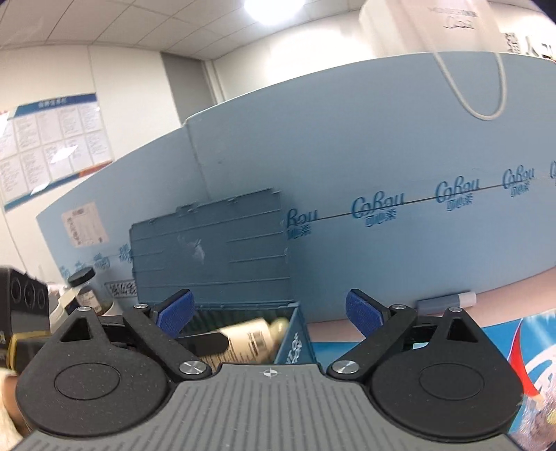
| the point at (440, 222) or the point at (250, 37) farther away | the point at (250, 37) |
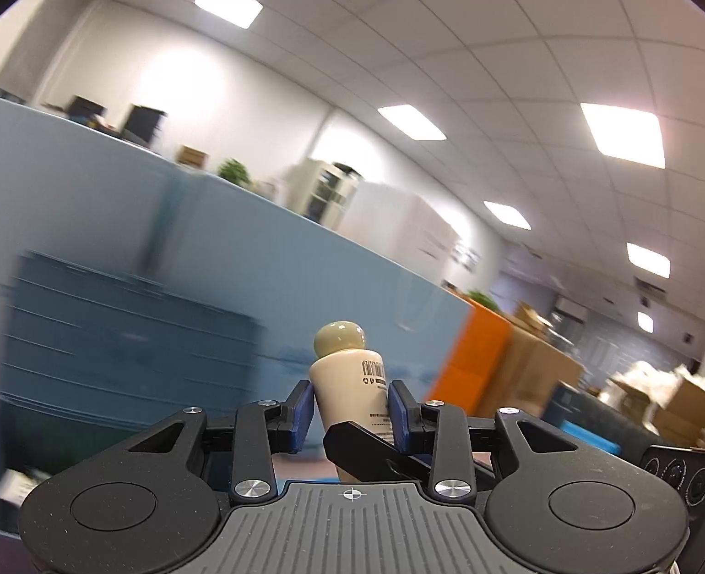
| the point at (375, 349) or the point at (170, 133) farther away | the point at (170, 133) |
